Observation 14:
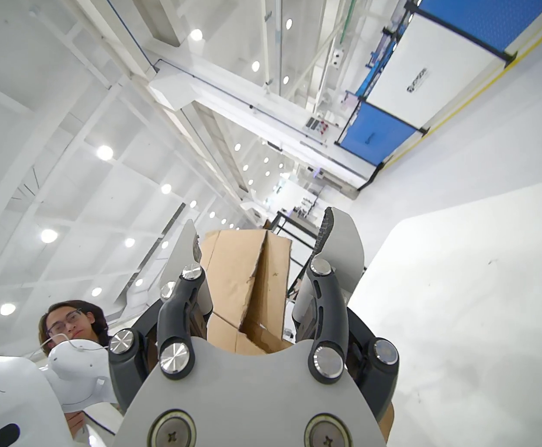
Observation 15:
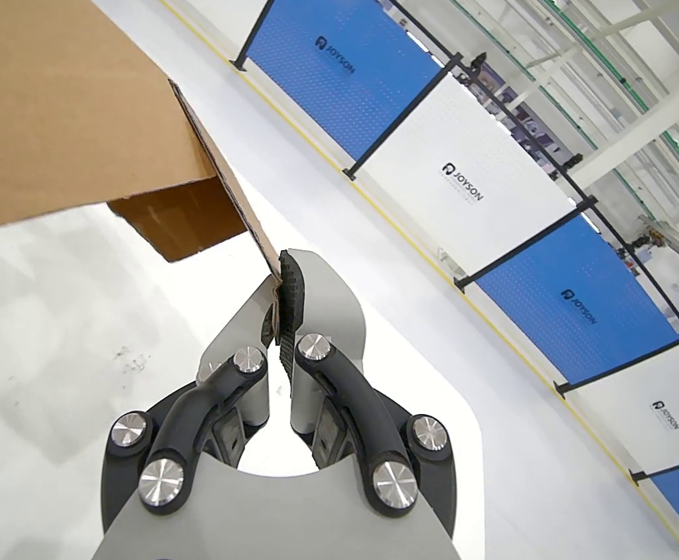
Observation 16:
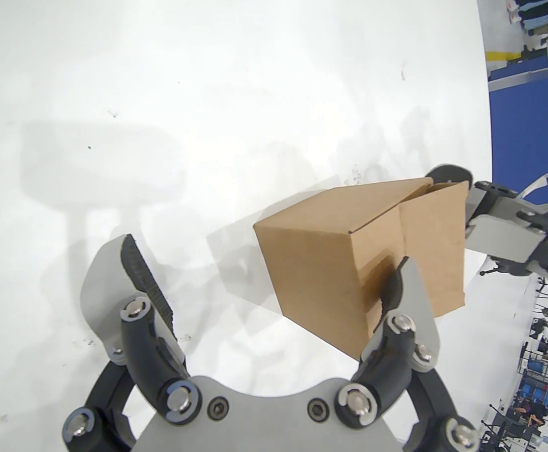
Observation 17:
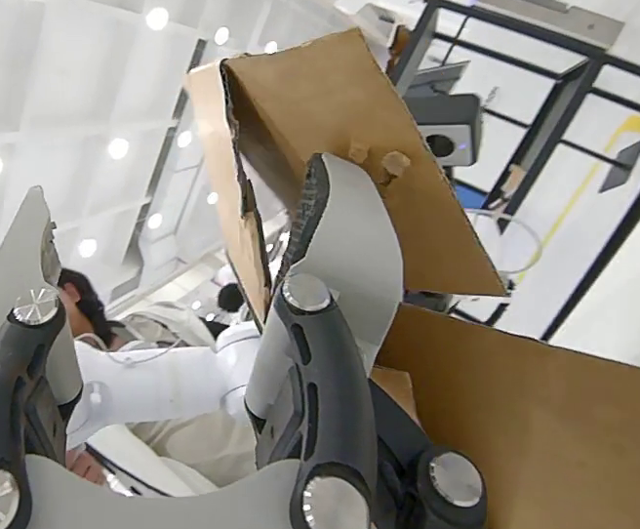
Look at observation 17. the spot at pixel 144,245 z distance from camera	18.3 feet
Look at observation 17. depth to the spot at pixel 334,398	0.3 feet
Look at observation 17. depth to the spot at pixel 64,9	10.5 feet
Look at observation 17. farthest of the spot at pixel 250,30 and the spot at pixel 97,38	the spot at pixel 250,30
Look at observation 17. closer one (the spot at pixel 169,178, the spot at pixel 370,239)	the spot at pixel 370,239
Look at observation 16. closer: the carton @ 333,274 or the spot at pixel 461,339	the carton @ 333,274
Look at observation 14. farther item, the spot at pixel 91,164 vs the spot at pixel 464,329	the spot at pixel 91,164
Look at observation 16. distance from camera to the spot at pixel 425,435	0.2 feet
